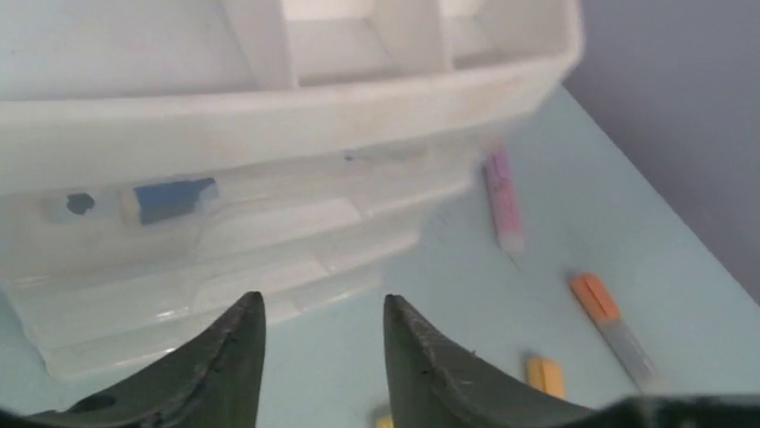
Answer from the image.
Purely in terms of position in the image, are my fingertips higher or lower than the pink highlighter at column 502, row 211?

lower

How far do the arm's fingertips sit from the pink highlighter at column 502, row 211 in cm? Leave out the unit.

35.5

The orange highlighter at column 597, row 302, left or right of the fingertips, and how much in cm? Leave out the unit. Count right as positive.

23.6

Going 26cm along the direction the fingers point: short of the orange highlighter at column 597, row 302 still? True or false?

false

